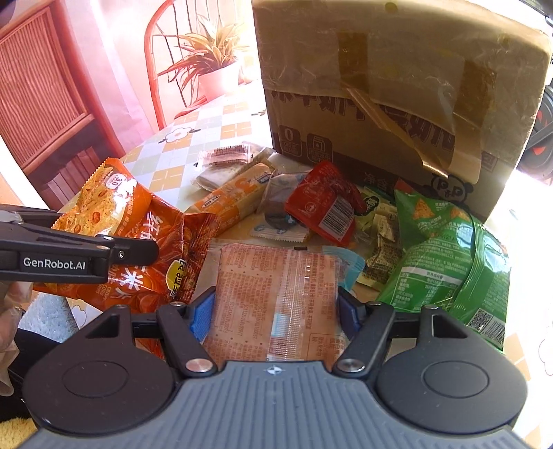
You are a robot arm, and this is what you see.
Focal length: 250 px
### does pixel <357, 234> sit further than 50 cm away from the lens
no

